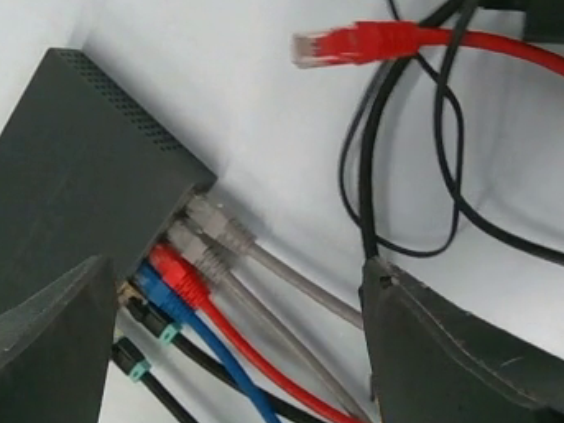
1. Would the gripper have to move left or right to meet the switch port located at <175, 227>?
Left.
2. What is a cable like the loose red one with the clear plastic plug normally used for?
It is normally used to connect devices to a wired network.
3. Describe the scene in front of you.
A dark box with a perforated side sits on a white surface, with grey, red, blue and black cables plugged into it. Another red cable with a clear-tipped plug lies loose near some black cables. My dark gripper fingers show at the bottom of the view.
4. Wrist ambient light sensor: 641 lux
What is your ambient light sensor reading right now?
641 lux
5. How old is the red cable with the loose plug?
I can't tell the red cable's age from this photo.
